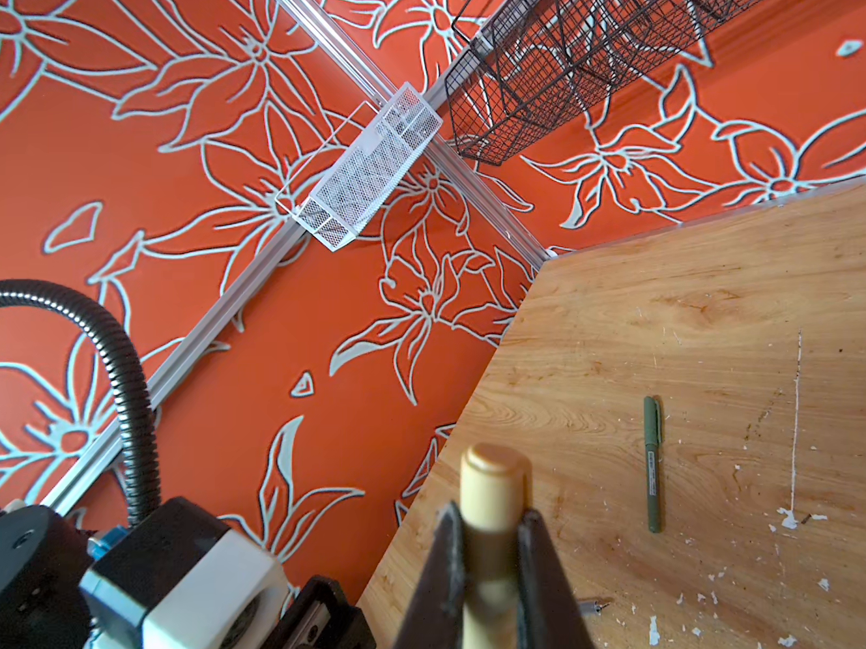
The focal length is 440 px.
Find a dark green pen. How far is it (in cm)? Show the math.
Position in the image: (653, 466)
Edge pixels: (652, 397), (653, 531)
Span in the image = √((653 − 652)² + (531 − 397)²) = 134 px
Real span ≈ 13.2 cm
Depth = focal length × real span / span in the image = 440 × 13.2 / 134 = 43.3 cm
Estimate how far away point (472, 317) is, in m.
0.916
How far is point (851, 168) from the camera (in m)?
0.518
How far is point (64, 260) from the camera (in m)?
0.589
